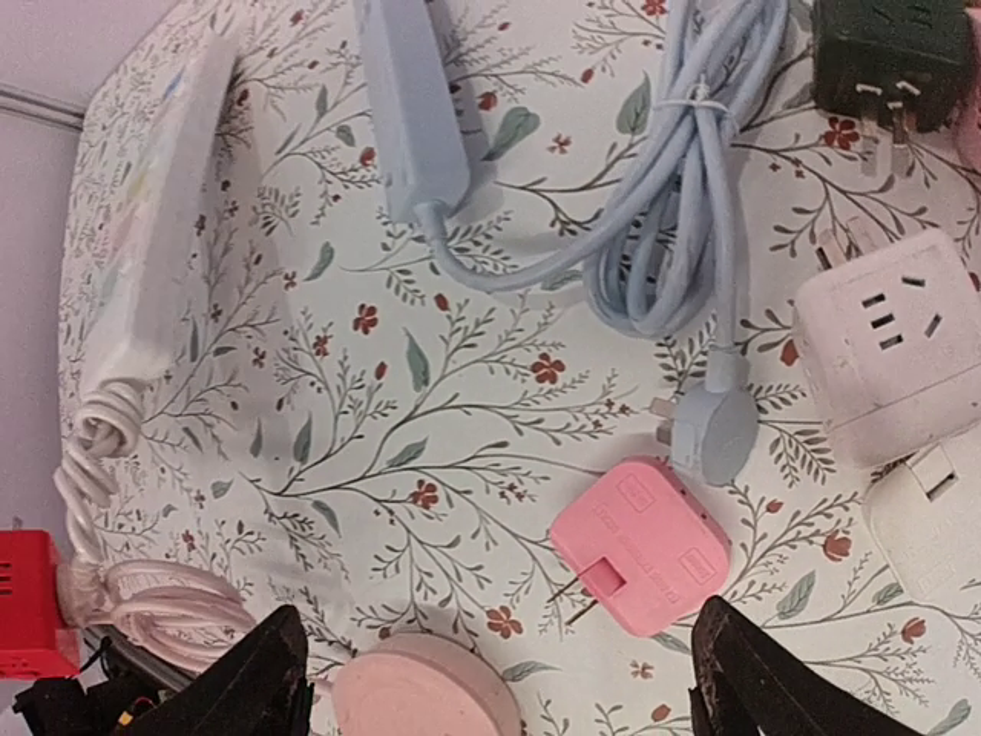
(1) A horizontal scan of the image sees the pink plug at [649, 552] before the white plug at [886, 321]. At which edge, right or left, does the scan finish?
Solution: Right
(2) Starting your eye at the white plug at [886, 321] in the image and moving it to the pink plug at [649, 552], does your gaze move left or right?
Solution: Left
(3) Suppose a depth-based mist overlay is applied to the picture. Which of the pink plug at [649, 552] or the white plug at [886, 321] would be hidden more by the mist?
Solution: The pink plug
